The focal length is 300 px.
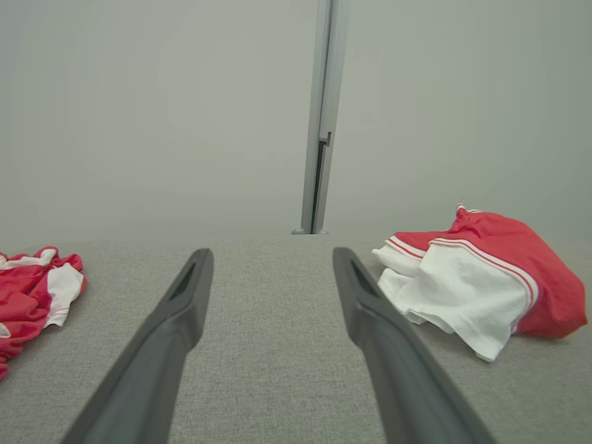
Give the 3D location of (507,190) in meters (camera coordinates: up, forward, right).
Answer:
(0.089, 0.885, 0.606)

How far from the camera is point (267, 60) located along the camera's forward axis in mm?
675

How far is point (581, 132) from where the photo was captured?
845 mm

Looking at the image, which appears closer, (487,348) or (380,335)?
(380,335)

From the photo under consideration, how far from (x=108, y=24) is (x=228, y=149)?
0.34 m

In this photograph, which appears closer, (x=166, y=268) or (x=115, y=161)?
(x=166, y=268)

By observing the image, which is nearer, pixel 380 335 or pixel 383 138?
pixel 380 335

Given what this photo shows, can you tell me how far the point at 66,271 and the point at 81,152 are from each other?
50.7 centimetres

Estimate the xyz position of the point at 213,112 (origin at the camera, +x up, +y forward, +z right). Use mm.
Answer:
(252, 695, -192)

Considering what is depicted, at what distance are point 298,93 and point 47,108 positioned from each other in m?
0.56

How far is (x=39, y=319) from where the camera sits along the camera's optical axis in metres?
0.25

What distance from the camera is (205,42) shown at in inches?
25.20

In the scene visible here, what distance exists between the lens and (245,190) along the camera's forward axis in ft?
2.56

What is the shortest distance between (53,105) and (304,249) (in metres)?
0.64

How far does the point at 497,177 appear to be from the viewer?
863 mm

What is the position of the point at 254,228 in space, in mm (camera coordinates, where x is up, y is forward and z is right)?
(-18, 821, -113)

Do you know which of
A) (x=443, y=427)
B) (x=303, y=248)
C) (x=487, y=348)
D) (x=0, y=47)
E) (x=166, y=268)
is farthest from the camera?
(x=0, y=47)

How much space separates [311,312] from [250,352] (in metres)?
0.08

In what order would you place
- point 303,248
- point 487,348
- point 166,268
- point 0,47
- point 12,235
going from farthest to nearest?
point 12,235 > point 0,47 > point 303,248 > point 166,268 > point 487,348

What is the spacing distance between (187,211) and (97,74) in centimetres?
35.5

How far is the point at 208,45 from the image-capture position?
0.64m

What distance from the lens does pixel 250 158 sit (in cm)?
75.0

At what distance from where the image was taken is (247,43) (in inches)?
25.85
